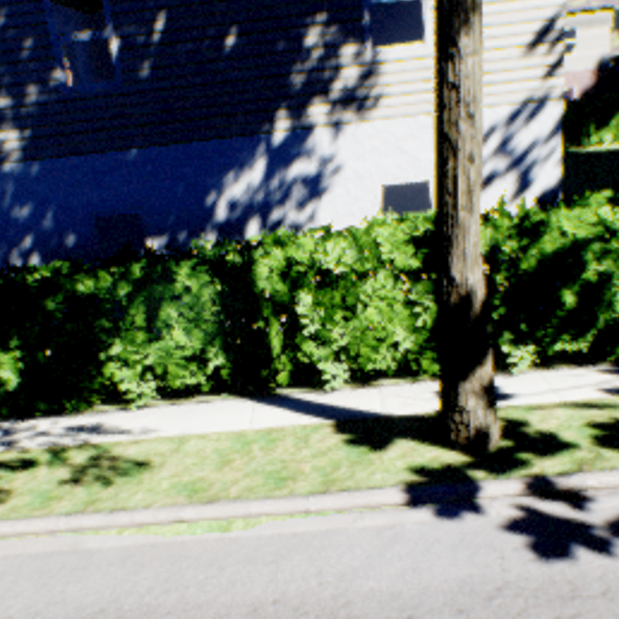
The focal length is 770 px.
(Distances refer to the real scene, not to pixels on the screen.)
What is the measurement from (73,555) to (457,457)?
428 cm

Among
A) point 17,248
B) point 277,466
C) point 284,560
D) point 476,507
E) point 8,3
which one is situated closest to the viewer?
point 284,560

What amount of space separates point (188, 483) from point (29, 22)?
8408 mm

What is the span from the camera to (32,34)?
12.9 m

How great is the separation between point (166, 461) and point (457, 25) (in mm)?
5646

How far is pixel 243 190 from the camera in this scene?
44.4 ft

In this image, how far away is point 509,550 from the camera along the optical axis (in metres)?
6.84

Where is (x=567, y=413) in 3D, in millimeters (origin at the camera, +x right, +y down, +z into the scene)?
(3146, 1335, 9373)

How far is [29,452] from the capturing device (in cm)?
984

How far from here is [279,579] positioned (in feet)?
22.1

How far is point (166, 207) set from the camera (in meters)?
13.6

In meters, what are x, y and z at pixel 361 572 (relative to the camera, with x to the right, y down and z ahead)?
(0.47, 2.42, 6.72)

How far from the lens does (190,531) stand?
7.71 m

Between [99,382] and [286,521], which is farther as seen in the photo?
[99,382]

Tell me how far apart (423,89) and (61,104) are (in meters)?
5.96

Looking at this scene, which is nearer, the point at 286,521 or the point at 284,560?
the point at 284,560

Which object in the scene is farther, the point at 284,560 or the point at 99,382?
the point at 99,382

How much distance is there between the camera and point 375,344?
10.7 metres

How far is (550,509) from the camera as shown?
7475 mm

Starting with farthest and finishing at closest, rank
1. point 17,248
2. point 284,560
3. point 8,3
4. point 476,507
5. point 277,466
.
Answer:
point 17,248 > point 8,3 > point 277,466 > point 476,507 > point 284,560

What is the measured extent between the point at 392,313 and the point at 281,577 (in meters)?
4.79

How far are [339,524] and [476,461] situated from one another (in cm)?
179

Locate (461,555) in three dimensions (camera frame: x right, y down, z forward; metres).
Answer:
(1.40, 2.29, 6.84)
